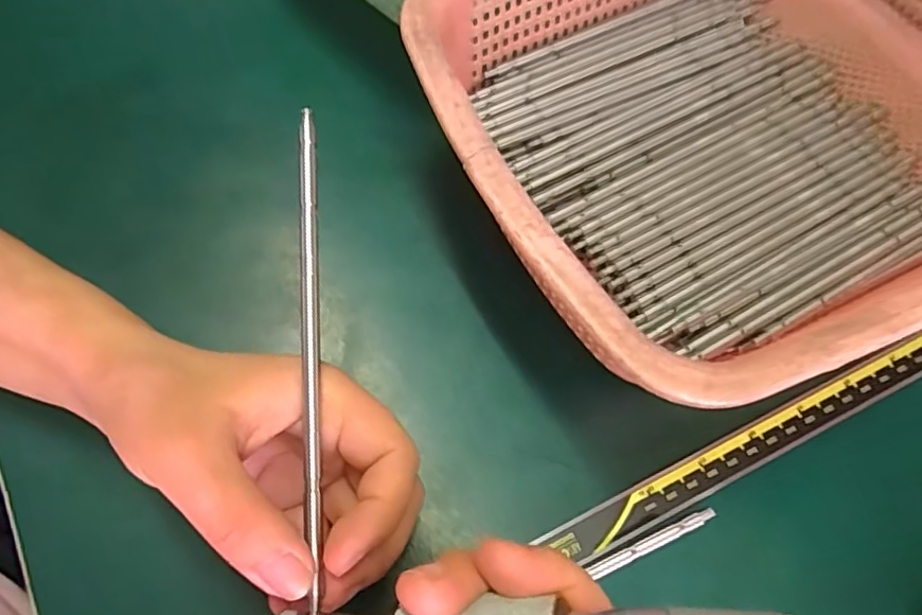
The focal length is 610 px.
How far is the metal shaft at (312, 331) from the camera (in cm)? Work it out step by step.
Edges: (306, 107), (315, 614)
Real size ~ 16.6 cm
Size in the image = sqrt((315 - 306)**2 + (614 - 107)**2) = 507 px
Depth = focal length * real size / size in the image = 610 * 16.6 / 507 = 20.0 cm
